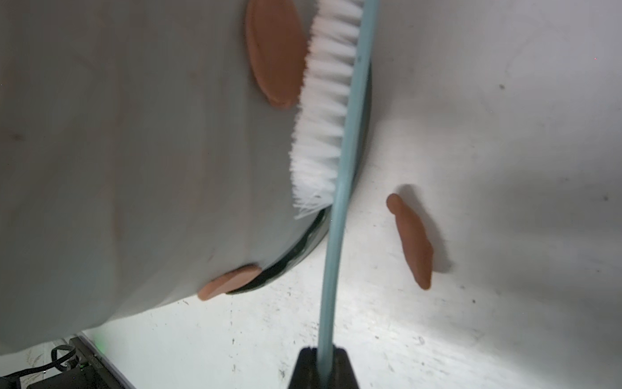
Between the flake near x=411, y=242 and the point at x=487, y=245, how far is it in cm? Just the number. 3.0
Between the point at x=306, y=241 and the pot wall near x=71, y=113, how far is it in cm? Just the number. 10.5
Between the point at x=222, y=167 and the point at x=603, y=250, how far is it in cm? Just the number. 12.9
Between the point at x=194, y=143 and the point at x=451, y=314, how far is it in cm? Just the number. 12.2
